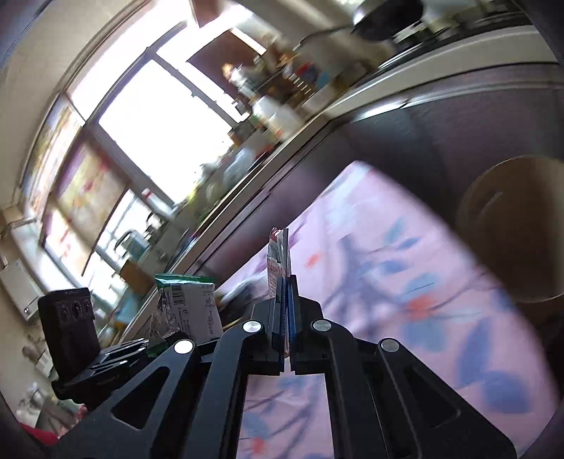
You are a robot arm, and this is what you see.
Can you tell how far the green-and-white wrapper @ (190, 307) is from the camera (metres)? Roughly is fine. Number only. 0.18
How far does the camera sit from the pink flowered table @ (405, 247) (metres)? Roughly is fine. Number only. 0.22
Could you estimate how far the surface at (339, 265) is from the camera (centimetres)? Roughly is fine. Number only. 29
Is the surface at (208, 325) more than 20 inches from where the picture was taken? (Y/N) N
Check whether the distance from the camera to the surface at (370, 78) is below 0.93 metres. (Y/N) Y
